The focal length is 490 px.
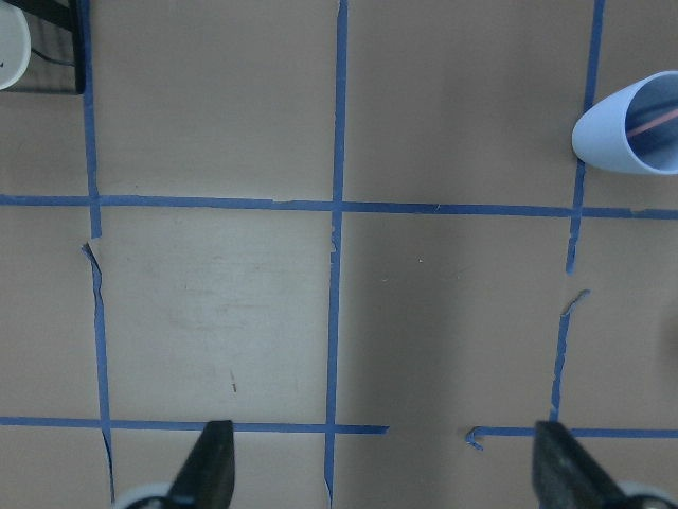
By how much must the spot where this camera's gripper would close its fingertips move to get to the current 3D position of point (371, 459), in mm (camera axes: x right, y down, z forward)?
(20, 164, 376)

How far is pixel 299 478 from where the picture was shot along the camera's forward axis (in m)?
0.54

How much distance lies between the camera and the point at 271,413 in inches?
20.72

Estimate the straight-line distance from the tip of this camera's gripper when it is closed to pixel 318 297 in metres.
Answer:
0.35

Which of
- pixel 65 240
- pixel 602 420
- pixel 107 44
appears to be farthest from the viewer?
pixel 602 420

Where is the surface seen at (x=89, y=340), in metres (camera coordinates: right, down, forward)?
(-0.262, 0.088, 0.511)

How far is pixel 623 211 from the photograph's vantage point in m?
0.49

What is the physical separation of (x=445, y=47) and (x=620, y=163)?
0.623ft

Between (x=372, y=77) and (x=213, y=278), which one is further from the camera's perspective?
(x=213, y=278)

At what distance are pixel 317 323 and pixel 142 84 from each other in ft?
0.95

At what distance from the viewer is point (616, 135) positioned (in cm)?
38.5

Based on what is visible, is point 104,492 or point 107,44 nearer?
point 107,44

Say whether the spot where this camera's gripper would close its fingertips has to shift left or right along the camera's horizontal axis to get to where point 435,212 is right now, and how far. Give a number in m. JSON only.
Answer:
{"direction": "right", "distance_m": 0.082}

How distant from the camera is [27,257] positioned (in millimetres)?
495

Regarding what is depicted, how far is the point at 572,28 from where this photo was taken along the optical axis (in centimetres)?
46.4

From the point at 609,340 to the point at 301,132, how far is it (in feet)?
1.26

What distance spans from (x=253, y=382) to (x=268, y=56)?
0.33 m

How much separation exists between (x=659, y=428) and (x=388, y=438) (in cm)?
29.6

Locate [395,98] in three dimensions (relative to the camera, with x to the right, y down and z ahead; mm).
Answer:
(52, -152, 473)

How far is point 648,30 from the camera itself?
46.5 cm

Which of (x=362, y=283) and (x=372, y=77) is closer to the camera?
(x=372, y=77)

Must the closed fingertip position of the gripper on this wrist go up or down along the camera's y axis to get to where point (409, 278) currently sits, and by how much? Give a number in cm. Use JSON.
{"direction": "up", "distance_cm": 3.5}

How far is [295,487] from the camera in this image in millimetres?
541

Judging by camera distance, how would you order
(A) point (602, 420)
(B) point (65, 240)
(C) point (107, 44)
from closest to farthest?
(C) point (107, 44), (B) point (65, 240), (A) point (602, 420)

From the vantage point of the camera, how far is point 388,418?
0.53 meters

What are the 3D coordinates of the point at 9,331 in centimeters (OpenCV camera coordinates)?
(-34.5, 7.8, 50.8)

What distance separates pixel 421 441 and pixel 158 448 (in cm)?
28.5
